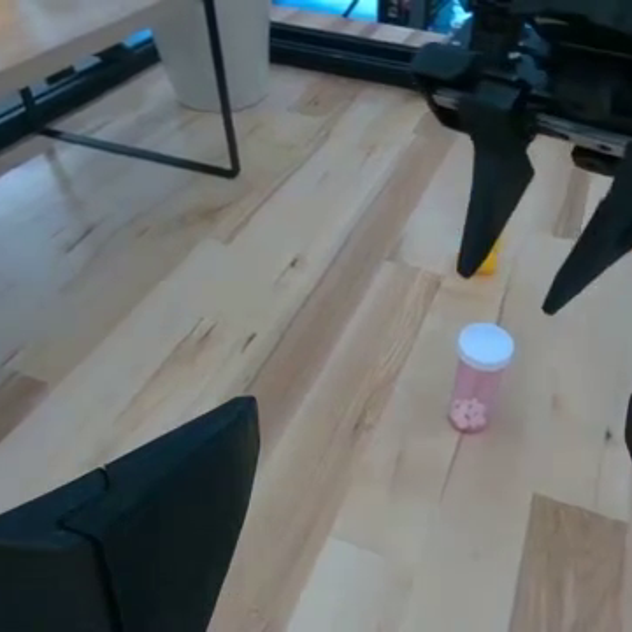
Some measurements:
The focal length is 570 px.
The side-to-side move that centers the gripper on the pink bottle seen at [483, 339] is 34 mm to the right.
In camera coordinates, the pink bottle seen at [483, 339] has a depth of 275 mm.
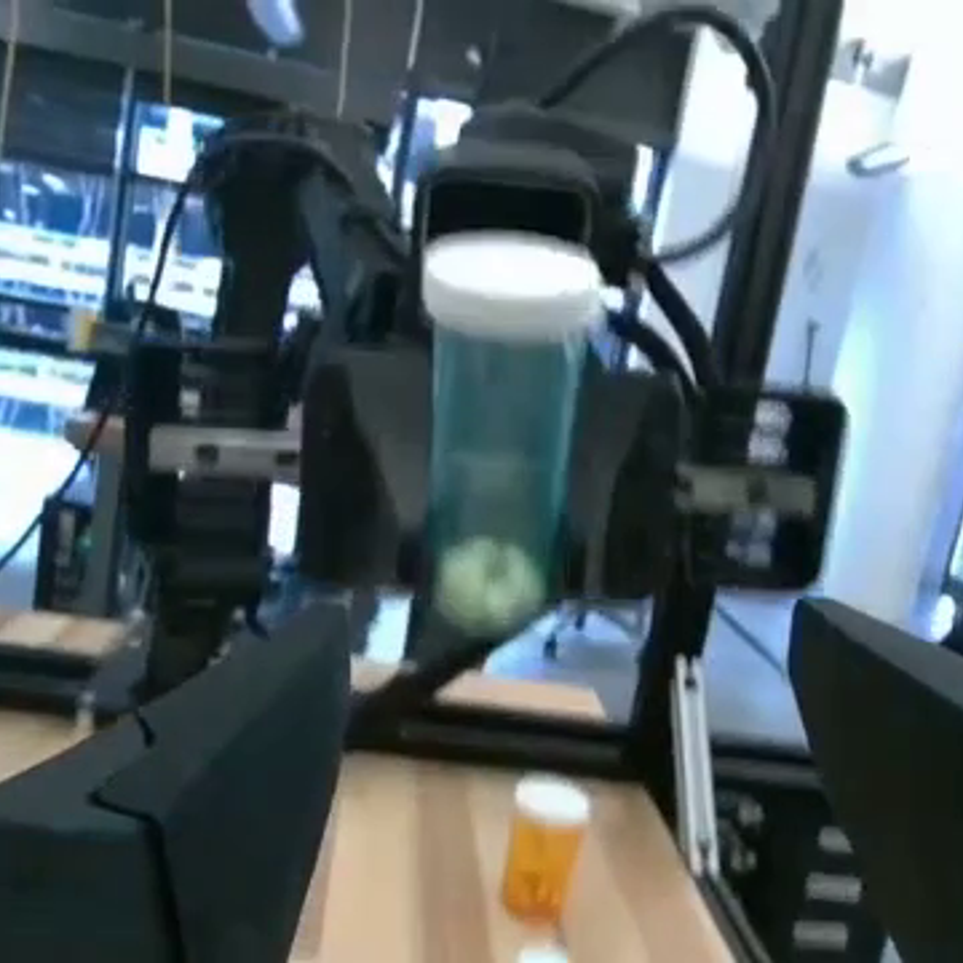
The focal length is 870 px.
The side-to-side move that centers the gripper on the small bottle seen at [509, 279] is 7 mm to the left.
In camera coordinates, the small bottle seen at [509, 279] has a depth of 124 mm.
